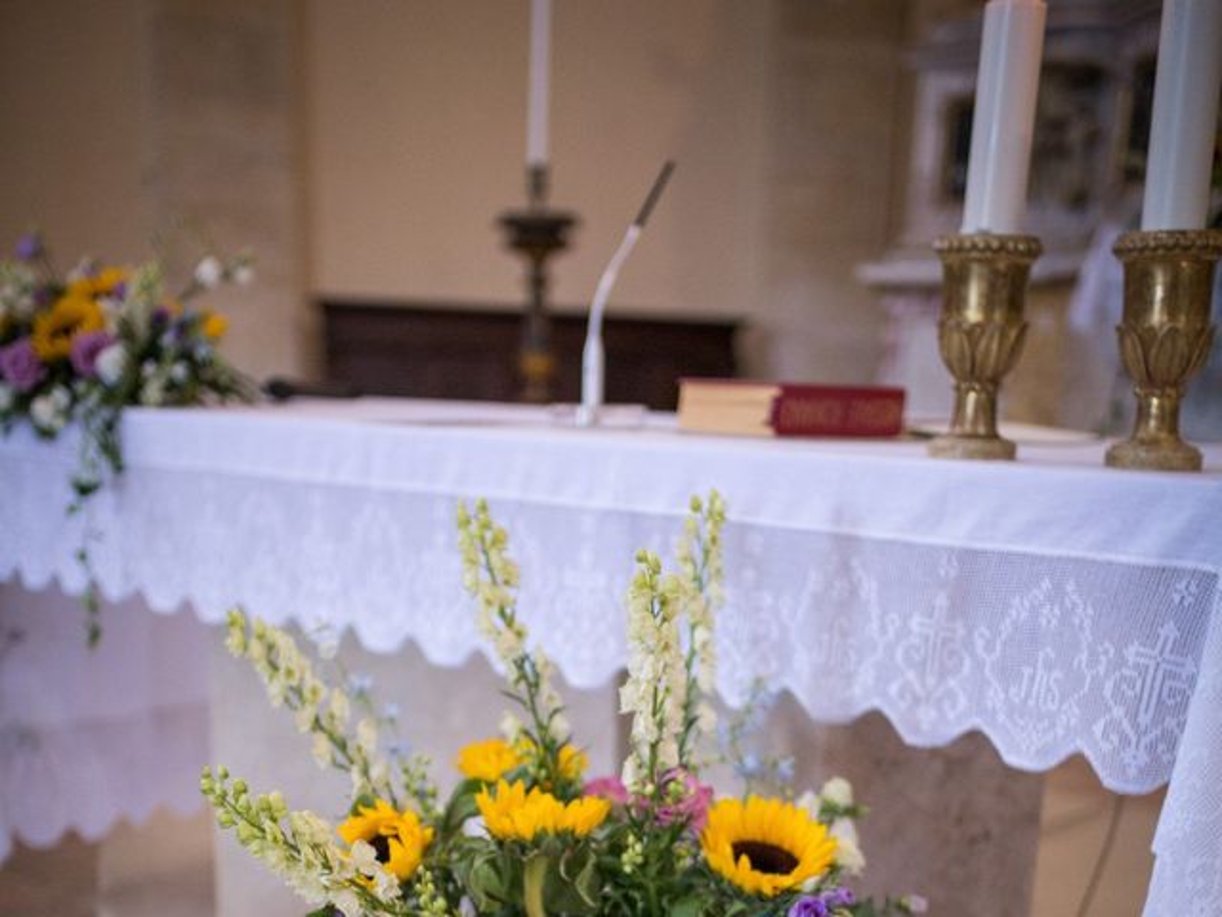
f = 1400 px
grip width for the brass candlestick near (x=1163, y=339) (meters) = 0.09
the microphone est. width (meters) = 0.02
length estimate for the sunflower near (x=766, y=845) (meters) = 0.11
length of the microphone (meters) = 0.37
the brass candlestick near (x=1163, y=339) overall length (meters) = 0.23
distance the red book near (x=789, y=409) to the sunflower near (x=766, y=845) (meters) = 0.58
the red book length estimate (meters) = 0.26
